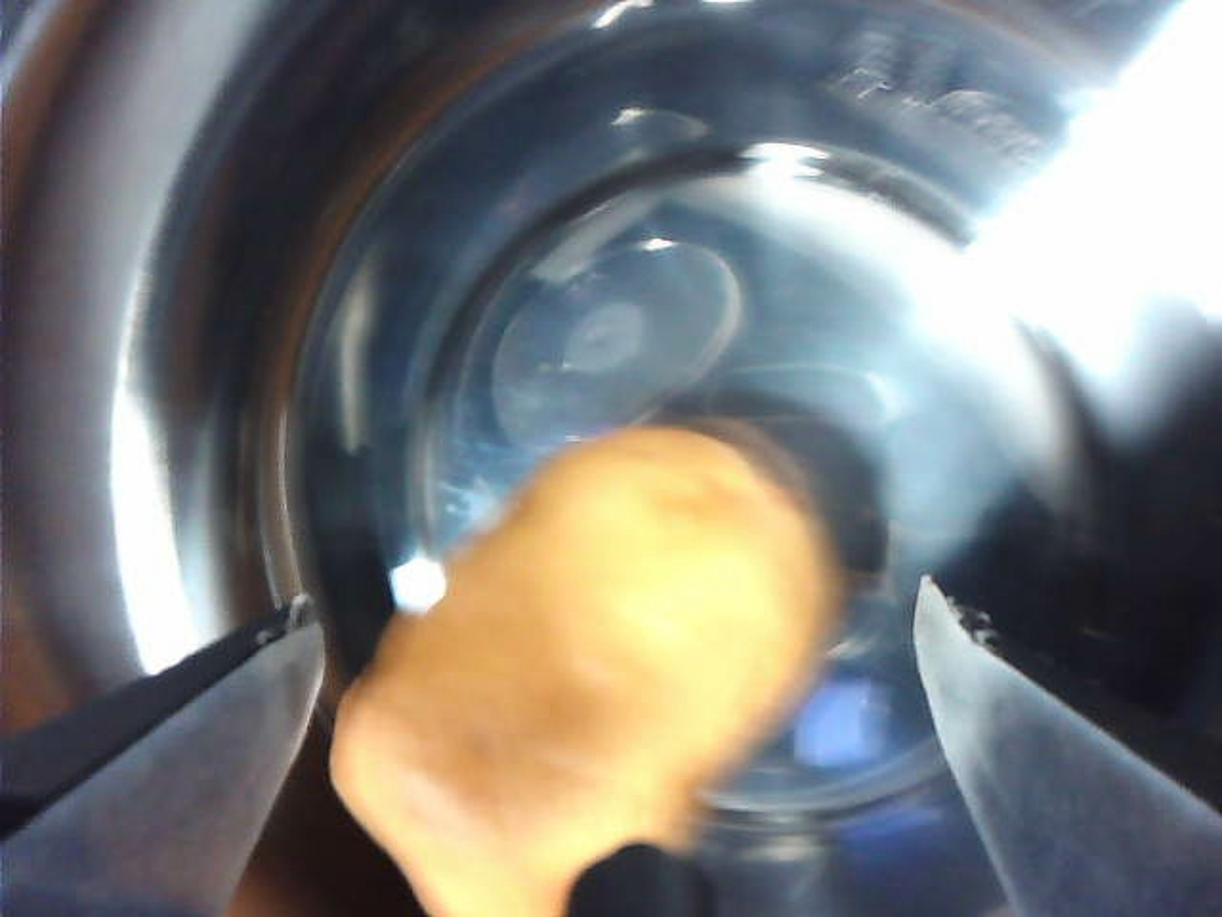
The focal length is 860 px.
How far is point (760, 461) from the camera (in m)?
0.185
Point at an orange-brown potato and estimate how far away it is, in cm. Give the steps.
Location: (590, 650)
Opposite edges: (407, 875), (776, 482)
Size in the image = √((776 - 407)² + (875 - 482)²) = 539 px
True size ≈ 8.0 cm
Distance = focal length · true size / size in the image = 860 · 8.0 / 539 = 12.8 cm
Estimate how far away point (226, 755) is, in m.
0.102
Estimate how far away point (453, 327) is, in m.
0.191
